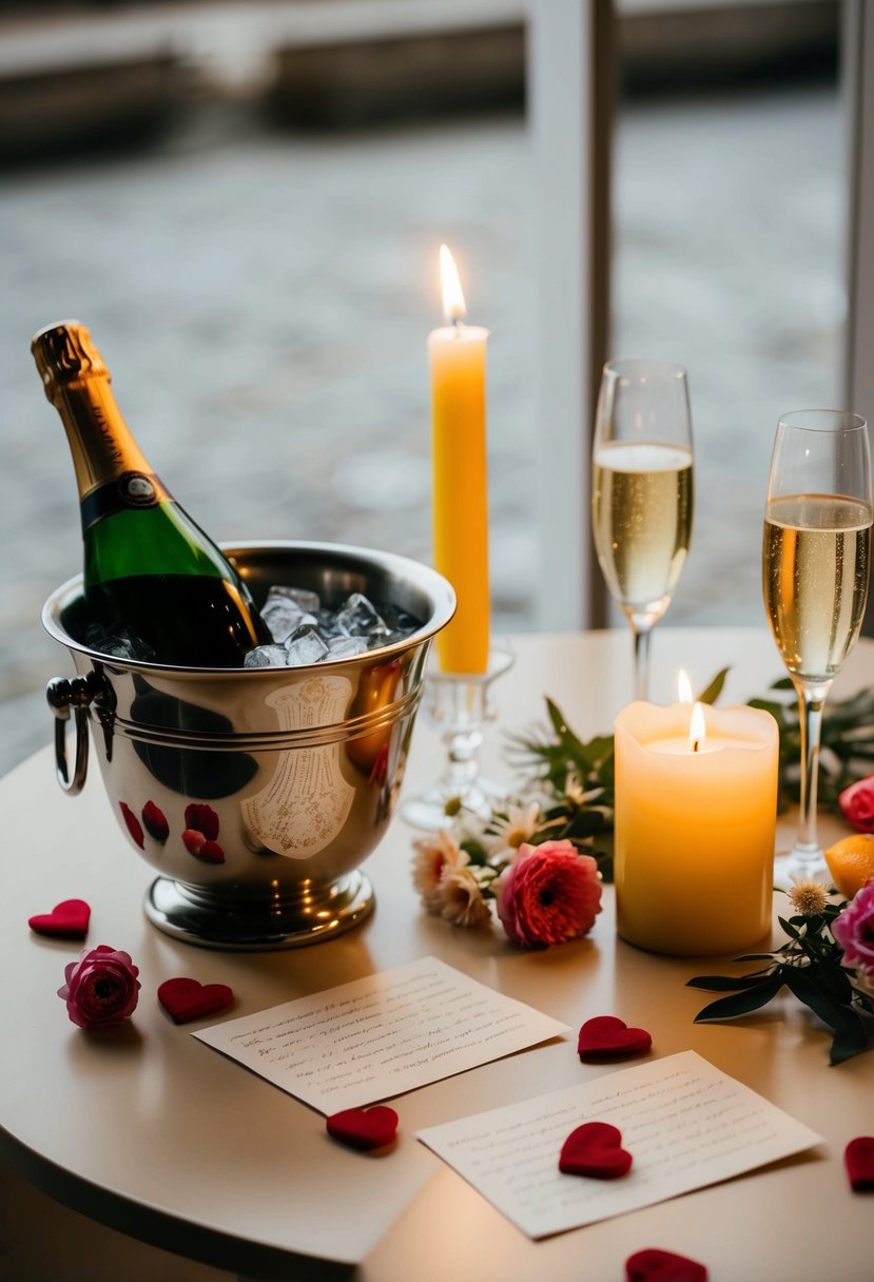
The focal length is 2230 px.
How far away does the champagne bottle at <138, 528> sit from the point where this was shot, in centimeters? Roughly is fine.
118 centimeters
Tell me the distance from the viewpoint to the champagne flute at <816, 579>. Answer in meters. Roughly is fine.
1.05 meters
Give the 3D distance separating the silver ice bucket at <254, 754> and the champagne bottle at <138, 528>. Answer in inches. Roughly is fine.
8 inches
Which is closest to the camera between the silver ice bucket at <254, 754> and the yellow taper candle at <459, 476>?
The silver ice bucket
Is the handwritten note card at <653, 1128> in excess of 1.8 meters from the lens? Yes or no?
No
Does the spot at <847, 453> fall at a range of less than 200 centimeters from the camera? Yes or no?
Yes
